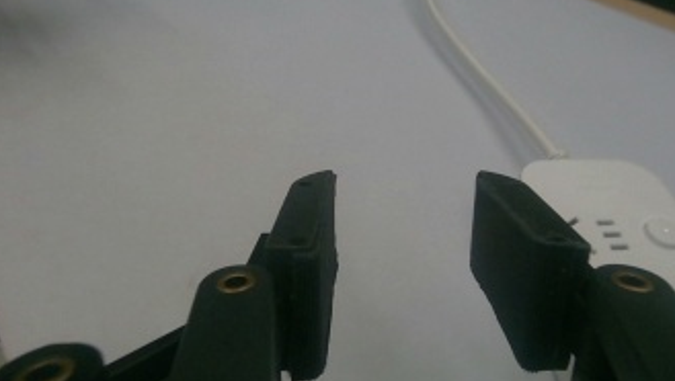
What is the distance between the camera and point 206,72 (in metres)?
0.30

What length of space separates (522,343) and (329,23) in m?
0.33

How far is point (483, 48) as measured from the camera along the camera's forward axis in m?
0.34

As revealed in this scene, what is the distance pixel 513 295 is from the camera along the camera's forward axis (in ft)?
0.26

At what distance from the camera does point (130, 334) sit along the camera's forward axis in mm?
173

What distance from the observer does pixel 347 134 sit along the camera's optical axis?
10.29 inches

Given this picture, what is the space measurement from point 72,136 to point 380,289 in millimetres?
192

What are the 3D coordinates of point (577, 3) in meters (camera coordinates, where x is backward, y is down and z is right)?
(-0.403, -0.177, 0.226)

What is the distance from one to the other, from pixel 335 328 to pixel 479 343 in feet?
0.18

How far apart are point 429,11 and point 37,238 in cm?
33.1

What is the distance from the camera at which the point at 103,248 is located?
20.0cm

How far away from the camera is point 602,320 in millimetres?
64

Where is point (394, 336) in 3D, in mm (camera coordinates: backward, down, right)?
(-174, 57, 23)

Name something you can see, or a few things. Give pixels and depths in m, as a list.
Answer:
- strip [663, 242]: 0.168 m

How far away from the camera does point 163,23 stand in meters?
0.35

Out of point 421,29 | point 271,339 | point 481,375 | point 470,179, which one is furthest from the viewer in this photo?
point 421,29

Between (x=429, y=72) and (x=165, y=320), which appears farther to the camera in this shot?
(x=429, y=72)

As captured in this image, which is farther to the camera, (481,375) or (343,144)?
(343,144)
